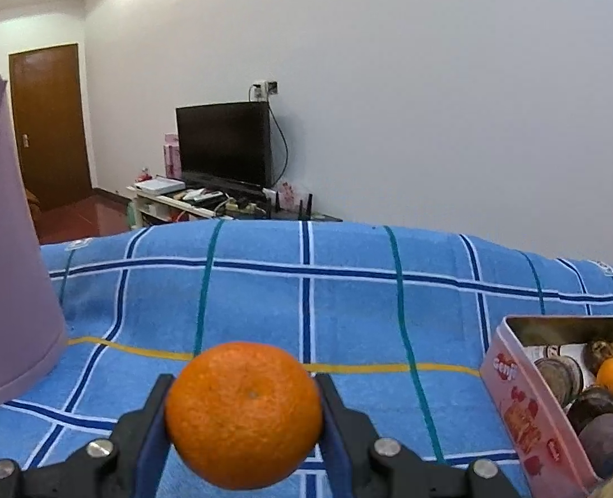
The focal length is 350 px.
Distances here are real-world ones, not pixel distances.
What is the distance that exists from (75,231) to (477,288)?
329.2 centimetres

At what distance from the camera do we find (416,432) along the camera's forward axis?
0.599ft

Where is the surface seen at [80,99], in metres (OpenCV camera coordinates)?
(-2.624, -1.972, 3.260)

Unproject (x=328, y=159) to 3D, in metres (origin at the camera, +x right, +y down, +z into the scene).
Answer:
(0.111, -0.423, 1.596)

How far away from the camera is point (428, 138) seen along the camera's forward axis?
1263mm

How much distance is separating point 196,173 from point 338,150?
965 millimetres

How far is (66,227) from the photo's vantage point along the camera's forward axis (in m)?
2.767

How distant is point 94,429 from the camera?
6.02 inches

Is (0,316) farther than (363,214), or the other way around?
(363,214)

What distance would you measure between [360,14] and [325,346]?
1.501m

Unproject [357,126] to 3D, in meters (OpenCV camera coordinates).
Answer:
(0.240, -0.542, 1.444)

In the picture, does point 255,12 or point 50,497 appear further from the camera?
point 255,12

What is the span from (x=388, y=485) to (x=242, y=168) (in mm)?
1811

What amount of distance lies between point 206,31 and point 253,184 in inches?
43.93

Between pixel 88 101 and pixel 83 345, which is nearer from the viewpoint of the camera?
pixel 83 345

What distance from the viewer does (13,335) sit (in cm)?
16.5

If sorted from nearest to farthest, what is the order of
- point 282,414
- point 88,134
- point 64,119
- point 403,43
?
1. point 282,414
2. point 403,43
3. point 64,119
4. point 88,134

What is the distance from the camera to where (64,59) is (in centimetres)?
291.9

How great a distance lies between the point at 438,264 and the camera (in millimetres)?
292

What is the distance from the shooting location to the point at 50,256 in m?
0.295

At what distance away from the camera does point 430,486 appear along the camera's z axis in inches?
2.56

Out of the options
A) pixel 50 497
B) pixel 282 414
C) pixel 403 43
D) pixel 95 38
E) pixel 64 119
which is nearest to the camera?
pixel 50 497

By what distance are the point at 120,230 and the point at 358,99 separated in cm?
228.0
